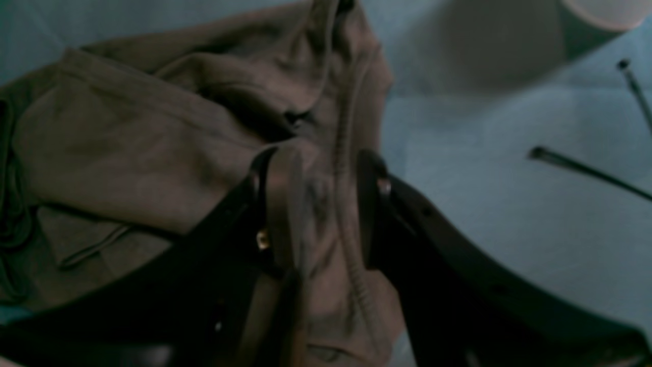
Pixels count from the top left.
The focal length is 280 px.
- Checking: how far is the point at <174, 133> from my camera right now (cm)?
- About 13.7 cm.
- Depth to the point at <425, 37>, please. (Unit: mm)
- About 170 mm.
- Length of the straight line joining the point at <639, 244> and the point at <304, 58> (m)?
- About 0.222 m.
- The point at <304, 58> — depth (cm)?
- About 16.3 cm.
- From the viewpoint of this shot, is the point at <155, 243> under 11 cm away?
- No.
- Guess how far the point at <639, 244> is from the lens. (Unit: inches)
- About 6.2 in.
